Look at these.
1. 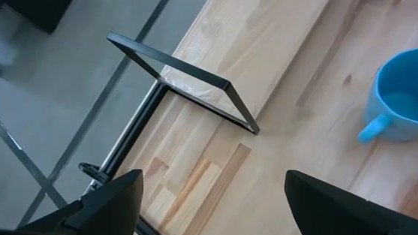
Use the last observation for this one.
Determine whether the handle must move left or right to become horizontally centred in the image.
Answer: left
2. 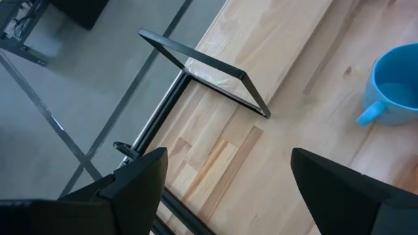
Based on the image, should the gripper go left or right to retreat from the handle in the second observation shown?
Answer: left
